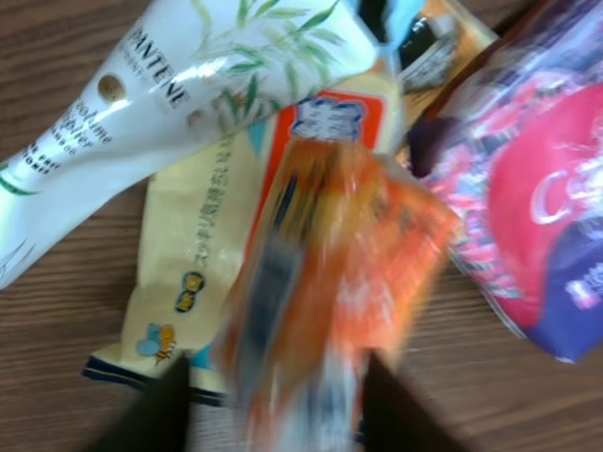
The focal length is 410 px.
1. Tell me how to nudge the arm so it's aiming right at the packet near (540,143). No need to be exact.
10 cm to the right, 3 cm up
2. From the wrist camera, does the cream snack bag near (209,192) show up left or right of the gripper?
left
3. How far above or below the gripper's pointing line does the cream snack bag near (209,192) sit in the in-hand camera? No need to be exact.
1 cm up
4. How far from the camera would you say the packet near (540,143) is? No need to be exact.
15 cm
